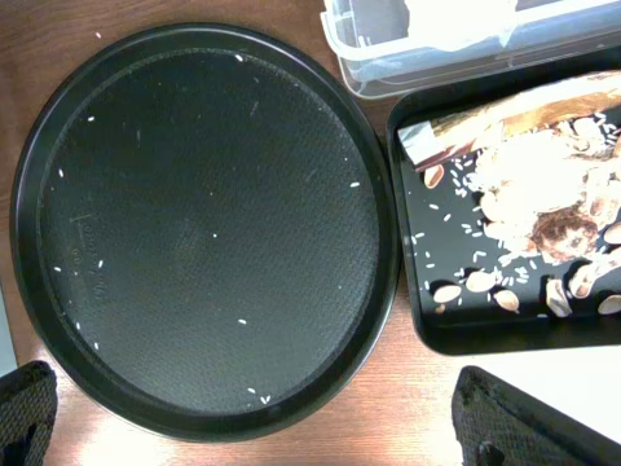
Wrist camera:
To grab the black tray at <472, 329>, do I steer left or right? right
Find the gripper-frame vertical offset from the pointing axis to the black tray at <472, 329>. 126 millimetres down
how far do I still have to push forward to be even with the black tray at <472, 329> 185 millimetres
